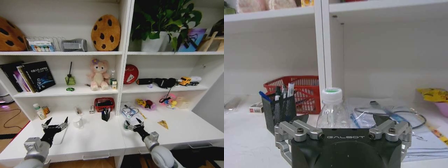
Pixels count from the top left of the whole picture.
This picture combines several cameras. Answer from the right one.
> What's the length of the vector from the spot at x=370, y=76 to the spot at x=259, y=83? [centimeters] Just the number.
57.0
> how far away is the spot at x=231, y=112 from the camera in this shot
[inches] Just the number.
21.9
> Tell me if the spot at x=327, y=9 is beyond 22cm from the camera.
Yes
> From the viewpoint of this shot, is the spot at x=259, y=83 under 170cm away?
Yes
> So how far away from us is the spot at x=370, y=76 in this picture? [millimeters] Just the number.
597
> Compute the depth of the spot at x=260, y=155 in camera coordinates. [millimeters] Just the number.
324
